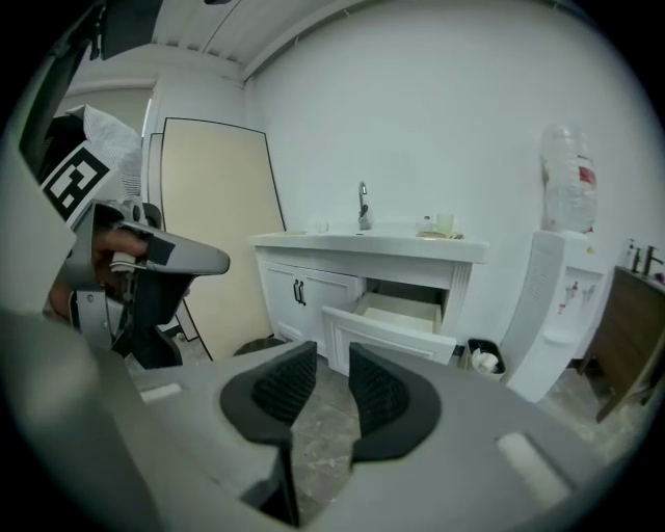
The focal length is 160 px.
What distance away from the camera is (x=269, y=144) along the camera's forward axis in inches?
45.87

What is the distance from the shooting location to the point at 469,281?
345 mm

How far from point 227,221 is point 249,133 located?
0.887 m

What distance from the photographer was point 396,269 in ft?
1.473

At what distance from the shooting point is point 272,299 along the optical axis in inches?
34.78

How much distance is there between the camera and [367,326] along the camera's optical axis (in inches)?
12.08

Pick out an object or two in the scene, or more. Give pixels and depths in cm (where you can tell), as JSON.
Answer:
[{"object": "small bin", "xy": [482, 360]}, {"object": "beige panel", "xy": [216, 235], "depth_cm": 87.7}, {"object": "water dispenser", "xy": [558, 301]}, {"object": "drawer", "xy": [394, 325]}]

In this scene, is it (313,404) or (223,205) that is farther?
(223,205)

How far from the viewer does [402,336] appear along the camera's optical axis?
0.269 m

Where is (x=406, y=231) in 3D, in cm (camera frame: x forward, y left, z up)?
(71.3, -34.8, 16.7)

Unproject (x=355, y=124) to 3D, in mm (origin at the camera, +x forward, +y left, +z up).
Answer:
(763, -127, 865)

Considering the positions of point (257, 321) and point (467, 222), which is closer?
point (467, 222)

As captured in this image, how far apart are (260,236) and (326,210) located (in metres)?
0.509

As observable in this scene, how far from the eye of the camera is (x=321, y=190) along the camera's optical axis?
1027 millimetres

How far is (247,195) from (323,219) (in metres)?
0.625

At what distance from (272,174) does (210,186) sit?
57.0 cm

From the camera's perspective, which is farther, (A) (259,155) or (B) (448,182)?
(A) (259,155)

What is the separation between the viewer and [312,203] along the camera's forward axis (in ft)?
3.602
